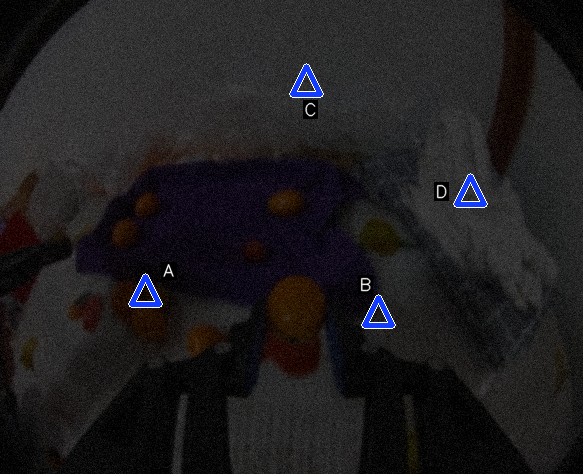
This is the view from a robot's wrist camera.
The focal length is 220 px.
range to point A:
206 millimeters
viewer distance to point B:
190 millimeters
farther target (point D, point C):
point C
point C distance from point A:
399 millimeters
